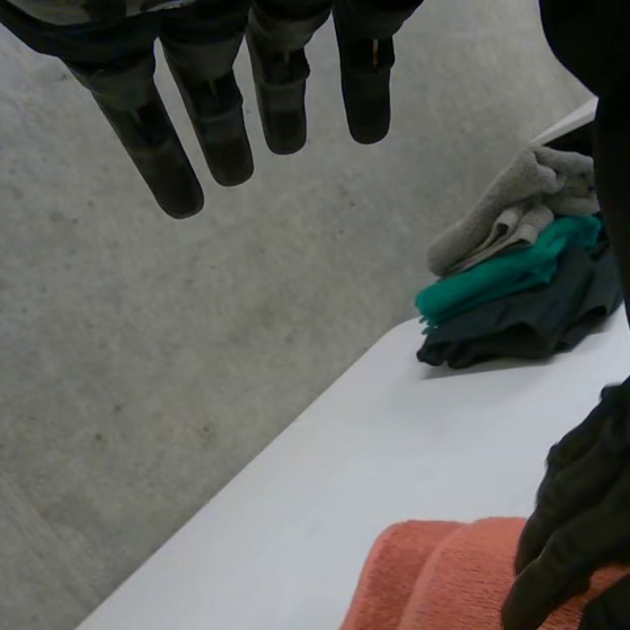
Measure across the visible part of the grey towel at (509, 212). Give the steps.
Real span ≈ 8.4 cm
Endpoints: (494, 181), (525, 245)
Apparent span = √((525 − 494)² + (245 − 181)²) = 71 px
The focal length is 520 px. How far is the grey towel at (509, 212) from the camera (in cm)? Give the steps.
Distance from the camera = focal length × real span / apparent span = 520 × 8.4 / 71 = 61.5 cm
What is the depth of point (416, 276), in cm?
111.5
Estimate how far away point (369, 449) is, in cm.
56.9
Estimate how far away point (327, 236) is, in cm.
94.4
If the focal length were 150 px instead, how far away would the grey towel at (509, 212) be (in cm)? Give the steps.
Distance from the camera = focal length × real span / apparent span = 150 × 8.4 / 71 = 17.7 cm
